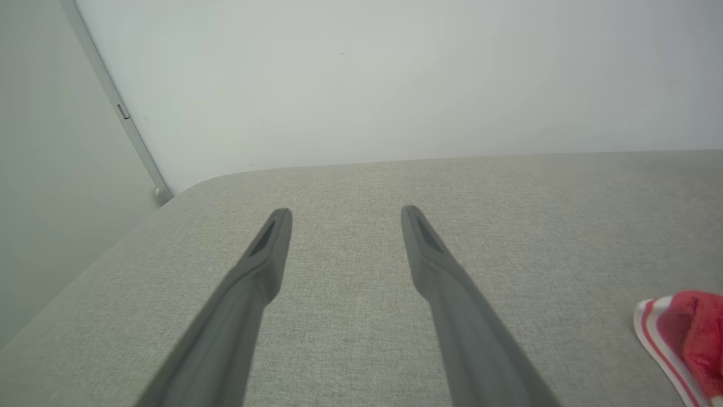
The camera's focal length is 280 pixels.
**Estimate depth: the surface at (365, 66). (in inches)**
Roughly 22.5in from the viewpoint.

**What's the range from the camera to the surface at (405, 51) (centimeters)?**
The depth is 54.6cm.

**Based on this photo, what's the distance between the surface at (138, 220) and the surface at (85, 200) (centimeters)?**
They're about 14.6cm apart.

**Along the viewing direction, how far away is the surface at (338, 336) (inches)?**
I'd say 7.9in.

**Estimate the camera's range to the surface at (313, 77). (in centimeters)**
Roughly 60.0cm.

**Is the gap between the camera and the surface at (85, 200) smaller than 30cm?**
No.

